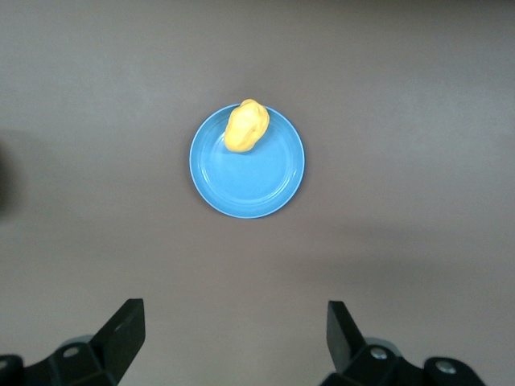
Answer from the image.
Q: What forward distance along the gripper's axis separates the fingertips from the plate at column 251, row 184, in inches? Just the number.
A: 15.9
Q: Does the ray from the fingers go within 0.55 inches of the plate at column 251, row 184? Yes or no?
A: no
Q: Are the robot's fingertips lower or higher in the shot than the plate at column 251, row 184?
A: lower
